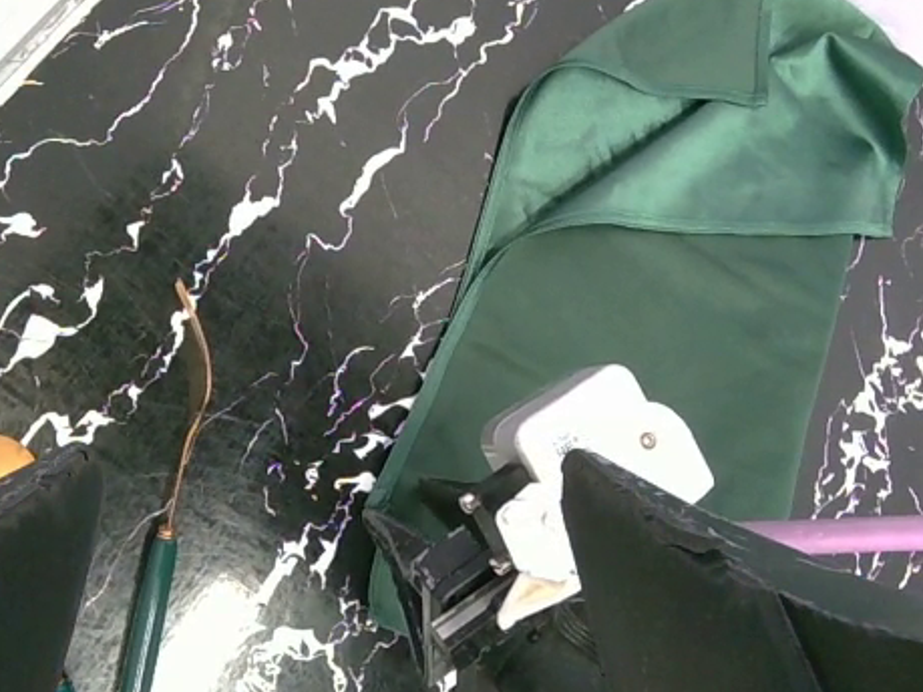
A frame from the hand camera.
[request] you're the gripper. is the green handle at (x=145, y=628) less than 40 cm from your fingertips?
1) Yes
2) No
[reply] 1
